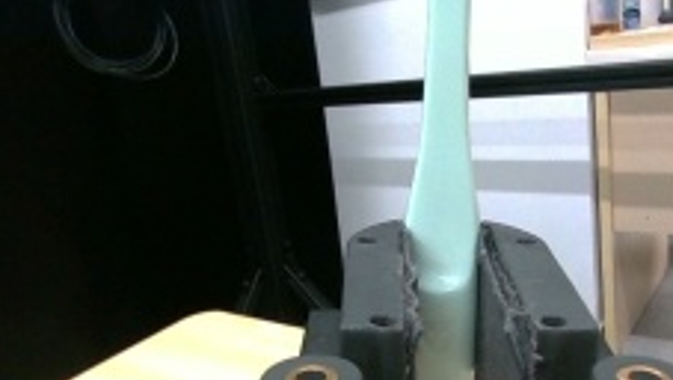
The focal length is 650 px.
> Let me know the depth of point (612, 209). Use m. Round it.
1.3
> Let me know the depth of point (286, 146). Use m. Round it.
1.5
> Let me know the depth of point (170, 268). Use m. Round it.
1.5
